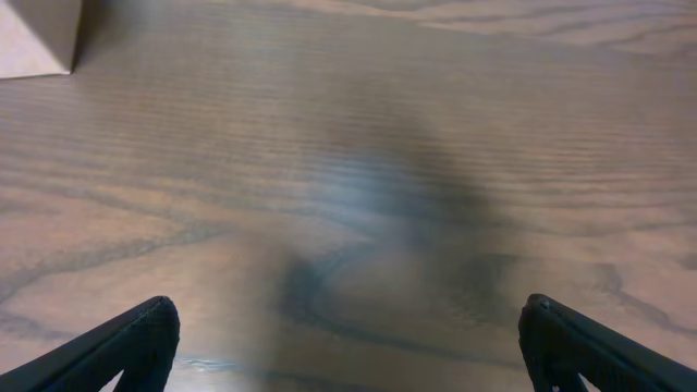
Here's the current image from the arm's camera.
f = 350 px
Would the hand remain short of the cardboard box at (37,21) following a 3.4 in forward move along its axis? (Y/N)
Y
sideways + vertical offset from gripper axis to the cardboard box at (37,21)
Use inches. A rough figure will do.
7 in left, then 3 in up
